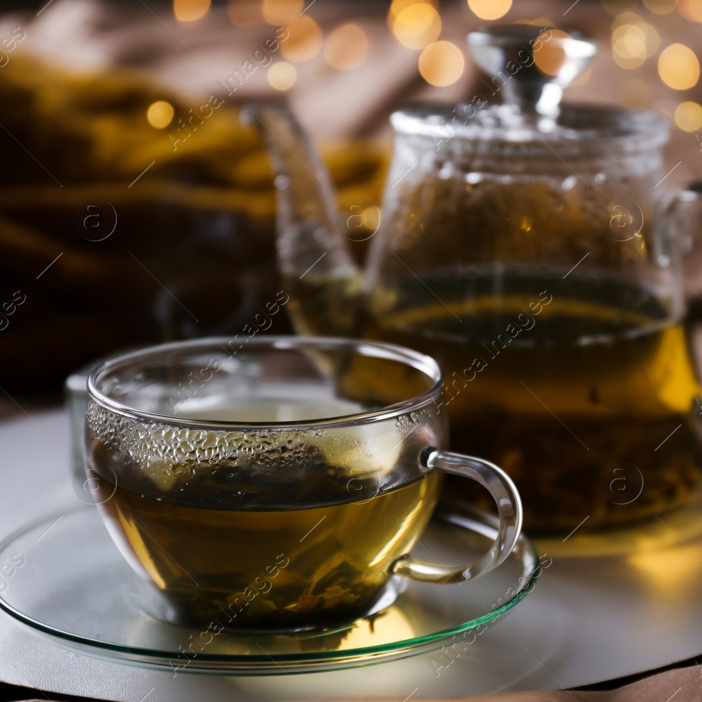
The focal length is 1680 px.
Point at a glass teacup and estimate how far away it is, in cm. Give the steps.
Position in the image: (277, 476)
Opposite edges: (84, 454), (520, 504)
Span in the image = sqrt((520 - 84)**2 + (504 - 454)**2) = 439 px
Real span ~ 11.5 cm
Depth = focal length * real span / span in the image = 1680 * 11.5 / 439 = 44.0 cm
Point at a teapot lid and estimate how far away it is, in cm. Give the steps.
Position in the image: (529, 96)
Opposite edges: (395, 112), (666, 123)
Span in the image = sqrt((666 - 395)**2 + (123 - 112)**2) = 271 px
Real span ~ 8.4 cm
Depth = focal length * real span / span in the image = 1680 * 8.4 / 271 = 52.1 cm
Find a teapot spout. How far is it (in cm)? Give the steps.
Position in the image: (308, 228)
Opposite edges: (273, 102), (338, 333)
Span in the image = sqrt((338 - 273)**2 + (333 - 102)**2) = 240 px
Real span ~ 8.3 cm
Depth = focal length * real span / span in the image = 1680 * 8.3 / 240 = 58.1 cm
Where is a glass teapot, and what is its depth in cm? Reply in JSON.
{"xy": [537, 285], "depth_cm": 52.2}
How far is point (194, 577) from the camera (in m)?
0.435
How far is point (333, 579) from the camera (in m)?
0.439
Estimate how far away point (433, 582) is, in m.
0.450
